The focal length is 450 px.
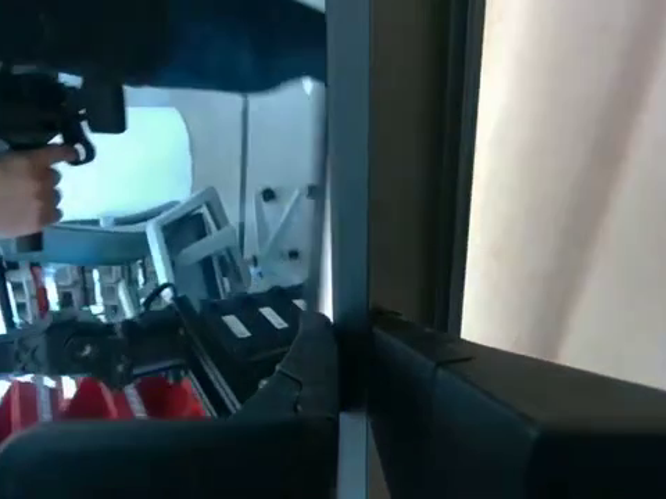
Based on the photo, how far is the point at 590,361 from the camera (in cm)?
15.1

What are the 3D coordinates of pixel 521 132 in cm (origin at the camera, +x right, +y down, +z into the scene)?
(6.5, -4.1, 15.9)

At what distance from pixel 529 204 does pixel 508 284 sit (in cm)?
3.1

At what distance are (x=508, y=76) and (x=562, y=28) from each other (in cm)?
2.1

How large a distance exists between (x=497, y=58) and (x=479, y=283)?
84 mm

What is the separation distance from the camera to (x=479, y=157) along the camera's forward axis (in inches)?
6.88

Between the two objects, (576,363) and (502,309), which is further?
(502,309)

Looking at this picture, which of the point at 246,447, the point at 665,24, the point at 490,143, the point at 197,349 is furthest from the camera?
the point at 197,349

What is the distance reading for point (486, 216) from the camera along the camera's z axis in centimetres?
17.6

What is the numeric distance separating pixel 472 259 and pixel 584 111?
0.217 feet

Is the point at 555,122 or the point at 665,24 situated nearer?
the point at 665,24

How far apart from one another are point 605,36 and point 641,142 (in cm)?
3.2

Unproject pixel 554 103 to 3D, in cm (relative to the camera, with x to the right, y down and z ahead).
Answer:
(7.1, -4.7, 14.9)

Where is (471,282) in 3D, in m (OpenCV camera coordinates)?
(0.056, 0.013, 0.186)

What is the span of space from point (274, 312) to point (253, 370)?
8.2cm

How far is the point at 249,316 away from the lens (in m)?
0.483

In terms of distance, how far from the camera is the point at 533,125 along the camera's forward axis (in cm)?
15.6

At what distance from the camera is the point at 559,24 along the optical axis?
0.471 ft

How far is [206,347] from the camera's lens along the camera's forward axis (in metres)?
0.453

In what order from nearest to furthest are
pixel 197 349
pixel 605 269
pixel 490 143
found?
pixel 605 269
pixel 490 143
pixel 197 349

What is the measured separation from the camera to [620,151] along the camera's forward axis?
135 millimetres

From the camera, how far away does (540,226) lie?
0.520ft

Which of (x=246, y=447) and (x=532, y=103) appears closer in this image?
(x=246, y=447)
